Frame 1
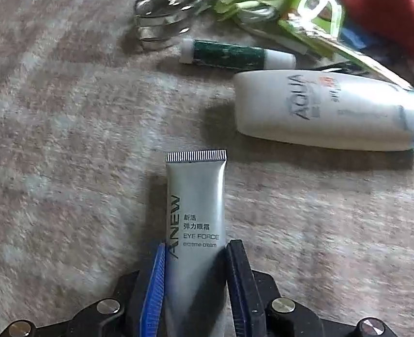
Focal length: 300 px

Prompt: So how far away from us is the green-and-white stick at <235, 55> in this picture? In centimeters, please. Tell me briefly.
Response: Estimated at 16.1 cm.

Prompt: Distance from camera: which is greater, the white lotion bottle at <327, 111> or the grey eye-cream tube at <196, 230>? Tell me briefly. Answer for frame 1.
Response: Farther: the white lotion bottle

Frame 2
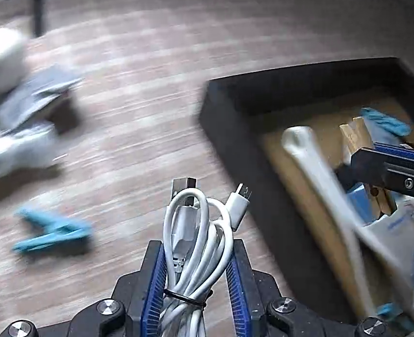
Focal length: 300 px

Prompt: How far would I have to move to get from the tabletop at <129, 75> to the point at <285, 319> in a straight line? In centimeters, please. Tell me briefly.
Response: Close to 24.7 cm.

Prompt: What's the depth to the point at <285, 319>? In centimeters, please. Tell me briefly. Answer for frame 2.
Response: Around 7.2 cm.

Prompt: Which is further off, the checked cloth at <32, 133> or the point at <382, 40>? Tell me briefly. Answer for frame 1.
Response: It's the point at <382, 40>.

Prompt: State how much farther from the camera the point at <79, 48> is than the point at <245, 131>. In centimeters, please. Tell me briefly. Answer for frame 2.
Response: Close to 7.0 cm.

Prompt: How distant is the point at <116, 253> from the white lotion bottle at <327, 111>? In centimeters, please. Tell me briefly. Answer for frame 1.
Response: It's about 11.9 cm.

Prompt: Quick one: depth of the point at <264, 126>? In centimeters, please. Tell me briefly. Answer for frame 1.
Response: 14.1 cm from the camera.

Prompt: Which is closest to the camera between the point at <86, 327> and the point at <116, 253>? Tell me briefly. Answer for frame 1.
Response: It looks like the point at <86, 327> is nearer.

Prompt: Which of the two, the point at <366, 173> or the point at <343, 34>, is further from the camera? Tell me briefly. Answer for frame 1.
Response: The point at <343, 34> is more distant.

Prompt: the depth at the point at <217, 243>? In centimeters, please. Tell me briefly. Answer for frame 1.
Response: I'd say 11.0 cm.

